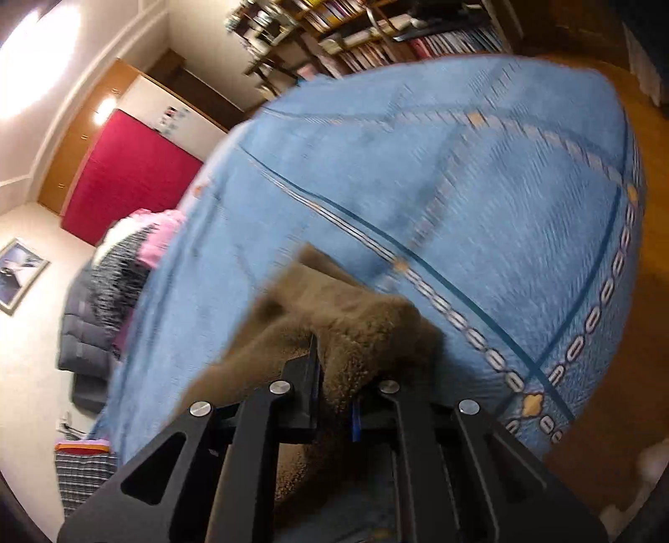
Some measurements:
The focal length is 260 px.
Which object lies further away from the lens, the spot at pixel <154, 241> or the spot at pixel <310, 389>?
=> The spot at pixel <154, 241>
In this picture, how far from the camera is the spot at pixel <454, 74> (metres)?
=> 0.176 m
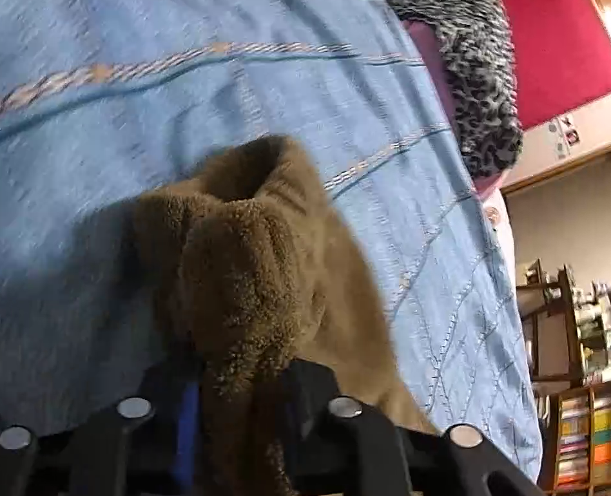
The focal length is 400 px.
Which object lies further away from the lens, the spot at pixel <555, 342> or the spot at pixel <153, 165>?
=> The spot at pixel <555, 342>
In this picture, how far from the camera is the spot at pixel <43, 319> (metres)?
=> 0.111 m
